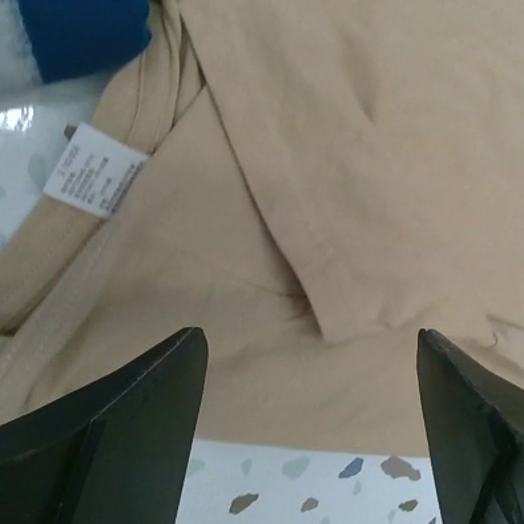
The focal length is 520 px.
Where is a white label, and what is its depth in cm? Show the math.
Position in the image: (95, 182)
Edges: (75, 207), (113, 140)
Size in the image = √((113 − 75)² + (207 − 140)²) = 77 px
True size ≈ 3.0 cm
Distance = focal length × true size / size in the image = 520 × 3.0 / 77 = 20.3 cm
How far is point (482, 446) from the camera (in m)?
0.085
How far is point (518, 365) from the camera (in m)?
0.330
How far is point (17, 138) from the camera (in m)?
0.195
